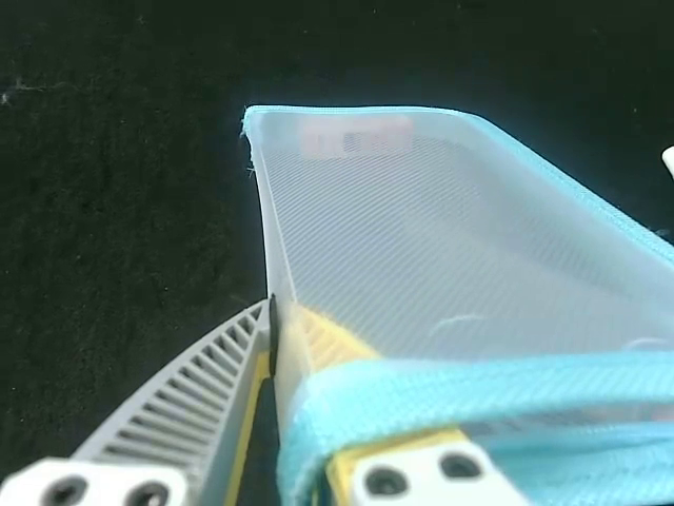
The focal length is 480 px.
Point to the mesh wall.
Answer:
(422, 242)

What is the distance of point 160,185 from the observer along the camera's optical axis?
264 mm

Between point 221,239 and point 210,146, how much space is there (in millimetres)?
59

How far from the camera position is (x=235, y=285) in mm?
245

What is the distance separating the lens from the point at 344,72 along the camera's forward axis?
0.296 m

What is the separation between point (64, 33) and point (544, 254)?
1.015 ft

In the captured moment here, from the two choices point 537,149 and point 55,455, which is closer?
point 55,455

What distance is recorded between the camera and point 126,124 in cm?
27.7

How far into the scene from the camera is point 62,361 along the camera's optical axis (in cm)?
22.9

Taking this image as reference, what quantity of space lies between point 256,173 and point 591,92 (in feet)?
0.695

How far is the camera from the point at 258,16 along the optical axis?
30.9 centimetres

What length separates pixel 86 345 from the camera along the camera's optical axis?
23.2 centimetres

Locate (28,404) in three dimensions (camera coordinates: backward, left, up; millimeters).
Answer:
(-222, 137, -73)

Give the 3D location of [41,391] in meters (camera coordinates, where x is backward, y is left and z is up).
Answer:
(-0.224, 0.132, -0.067)

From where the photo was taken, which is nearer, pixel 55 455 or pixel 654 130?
pixel 55 455

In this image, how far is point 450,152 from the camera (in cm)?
26.4

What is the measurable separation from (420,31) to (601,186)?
0.478 ft

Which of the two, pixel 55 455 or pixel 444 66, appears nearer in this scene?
pixel 55 455
